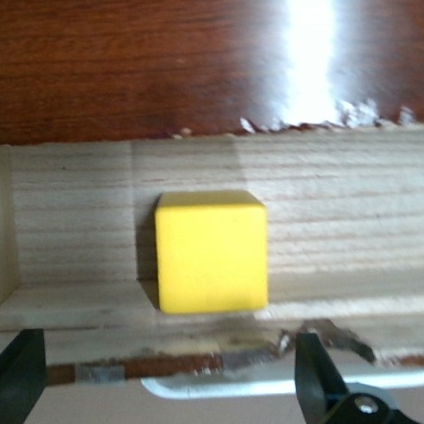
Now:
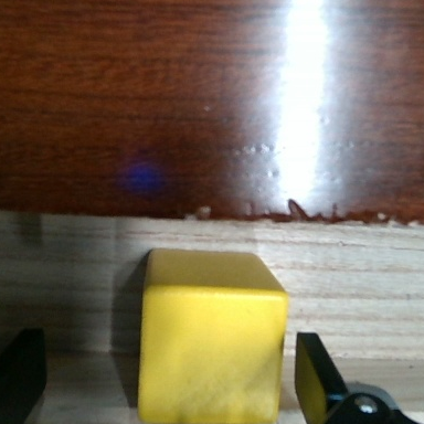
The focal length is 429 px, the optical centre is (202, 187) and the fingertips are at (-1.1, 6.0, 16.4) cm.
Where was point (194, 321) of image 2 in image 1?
[194, 232]
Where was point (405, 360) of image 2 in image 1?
[381, 270]
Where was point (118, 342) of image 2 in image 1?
[143, 271]
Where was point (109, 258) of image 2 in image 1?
[129, 203]
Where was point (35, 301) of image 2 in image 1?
[75, 243]
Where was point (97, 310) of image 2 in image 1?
[124, 246]
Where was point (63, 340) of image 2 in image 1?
[99, 272]
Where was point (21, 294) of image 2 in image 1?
[63, 238]
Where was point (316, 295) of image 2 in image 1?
[300, 220]
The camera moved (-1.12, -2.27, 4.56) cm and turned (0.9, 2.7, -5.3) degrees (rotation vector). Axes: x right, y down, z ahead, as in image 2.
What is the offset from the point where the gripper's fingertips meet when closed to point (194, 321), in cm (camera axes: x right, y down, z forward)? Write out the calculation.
In image 1: (194, 232)
Lens distortion: small
Corrected for the turn = (194, 232) rotated by (-0.9, -2.7, 5.3) degrees = (169, 237)
Disparity in y = 237 - 321 = -84 px
Pixels from centre = 237 - 187 = 50 px
Depth = (focal length * move down - pixels from centre * move ahead) / disparity = (429 * (-2.27) - 50 * 4.56) / (-84) = (-973.83 - 228) / (-84) = -1201.83 / (-84) = 14.3 cm
Right of the camera = (x - centre x) * depth / focal length = (194 - 202) * 14.3 / 429 = -0.3 cm
Down from the camera = (y - centre y) * depth / focal length = (321 - 187) * 14.3 / 429 = 4.5 cm
Offset = (right, down, depth) - fingertips = (-0.3, 4.5, 14.3) - (-1.1, 6.0, 16.4) = (0.8, -1.5, -2.1) cm
Between the fingers? maybe
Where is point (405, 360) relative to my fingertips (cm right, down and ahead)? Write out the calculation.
In image 1: (381, 270)
Lens distortion: small
Corrected for the turn = (381, 270) rotated by (-0.9, -2.7, 5.3) degrees = (350, 291)
Disparity in y = 291 - 360 = -69 px
Pixels from centre = 291 - 187 = 104 px
Depth = (focal length * move down - pixels from centre * move ahead) / disparity = (429 * (-2.27) - 104 * 4.56) / (-69) = (-973.83 - 474.24) / (-69) = -1448.07 / (-69) = 21.0 cm
Right of the camera ≈ 10.1 cm
Down from the camera ≈ 8.6 cm
Offset = (right, down, depth) - fingertips = (10.1, 8.6, 21.0) - (-1.1, 6.0, 16.4) = (11.2, 2.6, 4.6) cm
Between the fingers? no
